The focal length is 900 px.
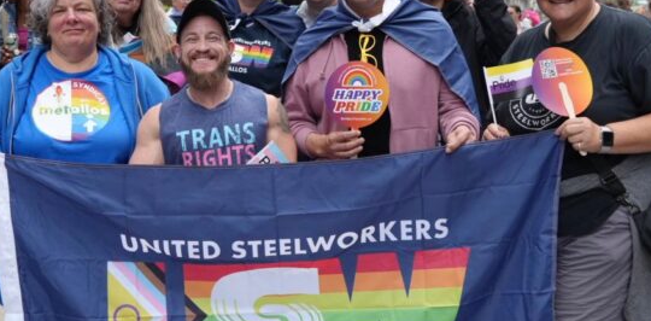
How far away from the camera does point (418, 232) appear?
317 centimetres

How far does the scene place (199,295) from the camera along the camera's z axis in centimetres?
320

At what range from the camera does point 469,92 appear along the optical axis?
11.3ft

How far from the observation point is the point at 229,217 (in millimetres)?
3153

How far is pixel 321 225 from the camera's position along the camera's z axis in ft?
10.4

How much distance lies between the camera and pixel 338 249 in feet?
10.4

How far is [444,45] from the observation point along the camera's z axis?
135 inches

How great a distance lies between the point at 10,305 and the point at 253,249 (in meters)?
0.93

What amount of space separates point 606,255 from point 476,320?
0.50 meters

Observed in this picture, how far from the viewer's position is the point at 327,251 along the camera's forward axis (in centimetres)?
316

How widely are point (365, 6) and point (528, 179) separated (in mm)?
896

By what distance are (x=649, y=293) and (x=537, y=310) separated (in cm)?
39

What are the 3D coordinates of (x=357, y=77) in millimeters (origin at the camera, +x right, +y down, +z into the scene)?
(115, -297, 3241)

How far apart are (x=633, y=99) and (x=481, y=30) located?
1.58 m

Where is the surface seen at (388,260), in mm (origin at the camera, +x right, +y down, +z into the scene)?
(223, 351, 3185)

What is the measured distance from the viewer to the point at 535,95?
127 inches

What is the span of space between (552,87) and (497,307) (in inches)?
31.2

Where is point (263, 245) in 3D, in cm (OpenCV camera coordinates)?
(-22, 30, 315)
